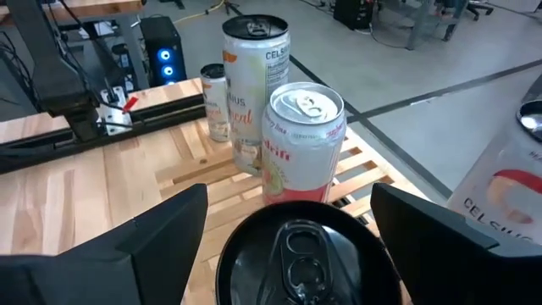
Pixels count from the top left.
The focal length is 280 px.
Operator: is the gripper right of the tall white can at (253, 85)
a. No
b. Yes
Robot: b.
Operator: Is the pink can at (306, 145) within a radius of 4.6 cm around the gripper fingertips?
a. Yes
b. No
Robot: b.
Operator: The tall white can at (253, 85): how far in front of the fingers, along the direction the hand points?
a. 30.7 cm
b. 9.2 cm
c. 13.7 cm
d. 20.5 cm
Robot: c.
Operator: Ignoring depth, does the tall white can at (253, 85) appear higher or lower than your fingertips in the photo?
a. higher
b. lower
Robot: a.
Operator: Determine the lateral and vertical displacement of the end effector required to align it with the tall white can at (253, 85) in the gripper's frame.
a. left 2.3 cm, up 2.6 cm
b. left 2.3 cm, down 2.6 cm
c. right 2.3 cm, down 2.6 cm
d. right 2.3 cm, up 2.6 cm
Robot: a.
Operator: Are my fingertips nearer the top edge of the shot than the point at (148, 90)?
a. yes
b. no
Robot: b.
